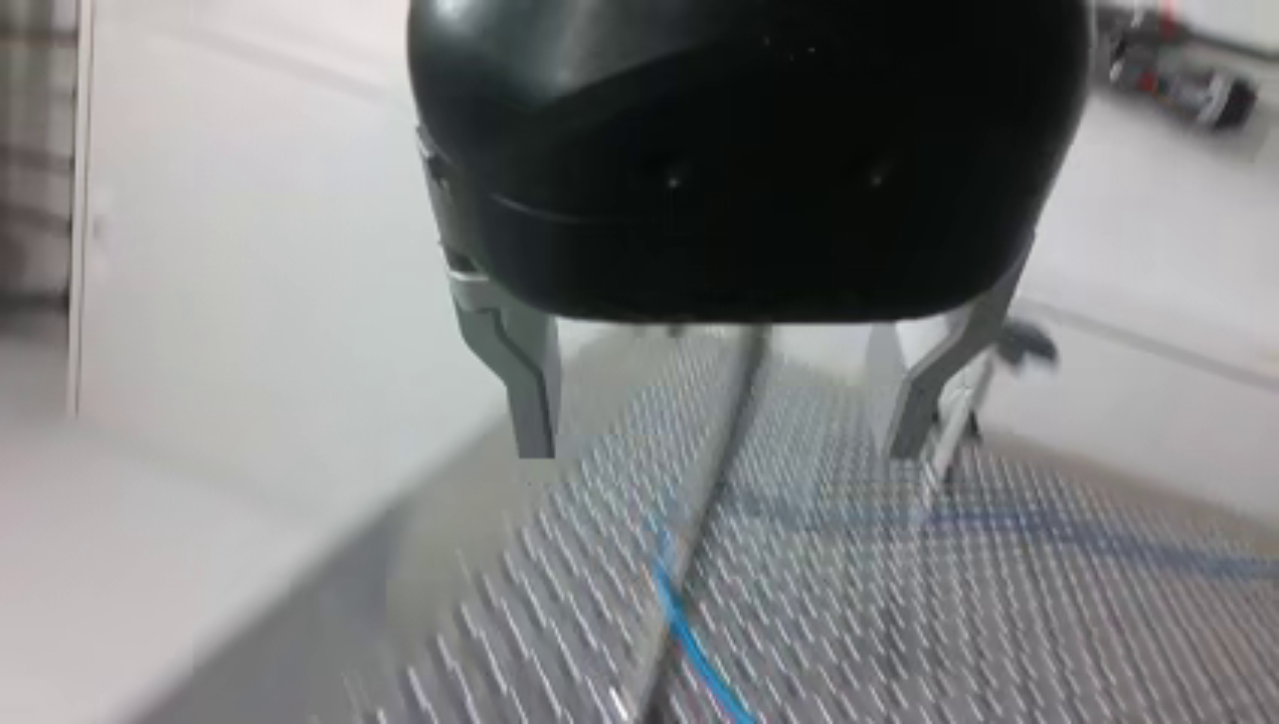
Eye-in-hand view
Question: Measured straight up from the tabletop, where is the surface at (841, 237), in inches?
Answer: About 7.9 inches.

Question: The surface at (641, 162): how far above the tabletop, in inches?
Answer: About 7.9 inches.

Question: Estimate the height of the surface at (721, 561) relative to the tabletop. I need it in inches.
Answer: About 0.0 inches.

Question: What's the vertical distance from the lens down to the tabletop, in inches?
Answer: About 8.4 inches.

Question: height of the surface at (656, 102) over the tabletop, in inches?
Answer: About 8.2 inches.

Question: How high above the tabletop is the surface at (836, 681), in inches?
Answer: About 0.0 inches.

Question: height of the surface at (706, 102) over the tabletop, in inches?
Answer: About 8.2 inches.

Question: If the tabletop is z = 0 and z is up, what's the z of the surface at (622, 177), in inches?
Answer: About 7.9 inches.

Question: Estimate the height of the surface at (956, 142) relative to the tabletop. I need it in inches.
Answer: About 8.3 inches.

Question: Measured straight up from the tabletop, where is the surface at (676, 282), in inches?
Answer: About 7.5 inches.

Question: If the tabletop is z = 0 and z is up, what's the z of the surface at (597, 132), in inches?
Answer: About 8.0 inches.

